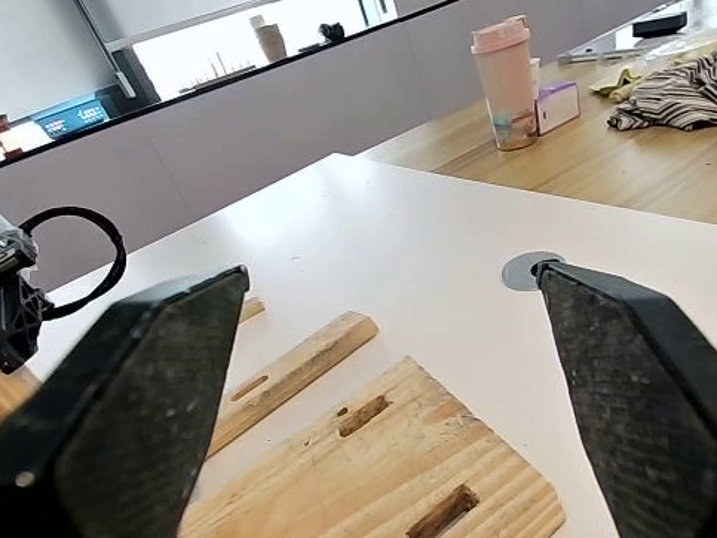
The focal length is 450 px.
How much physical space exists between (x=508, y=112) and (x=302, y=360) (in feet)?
1.637

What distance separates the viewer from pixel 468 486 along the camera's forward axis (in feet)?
0.678

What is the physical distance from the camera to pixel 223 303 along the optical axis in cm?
9.1

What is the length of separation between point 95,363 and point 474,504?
0.189 meters

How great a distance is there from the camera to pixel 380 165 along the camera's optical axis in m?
0.840

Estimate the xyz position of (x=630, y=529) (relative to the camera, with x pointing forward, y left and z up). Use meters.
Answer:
(0.067, -0.041, -0.040)

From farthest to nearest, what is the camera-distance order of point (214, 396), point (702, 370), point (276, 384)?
point (276, 384) → point (214, 396) → point (702, 370)

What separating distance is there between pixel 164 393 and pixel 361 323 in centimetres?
33.4

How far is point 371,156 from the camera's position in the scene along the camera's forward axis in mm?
934

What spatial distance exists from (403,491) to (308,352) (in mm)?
186

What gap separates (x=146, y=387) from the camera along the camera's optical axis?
0.216 ft

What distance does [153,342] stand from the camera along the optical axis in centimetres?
6.8

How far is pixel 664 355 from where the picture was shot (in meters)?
0.058

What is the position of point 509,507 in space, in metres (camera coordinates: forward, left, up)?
(0.198, -0.067, -0.106)

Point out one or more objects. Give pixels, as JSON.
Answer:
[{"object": "cup", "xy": [503, 76]}]

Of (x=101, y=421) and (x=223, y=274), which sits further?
(x=223, y=274)

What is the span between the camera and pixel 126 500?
63 mm

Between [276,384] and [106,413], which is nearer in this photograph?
[106,413]
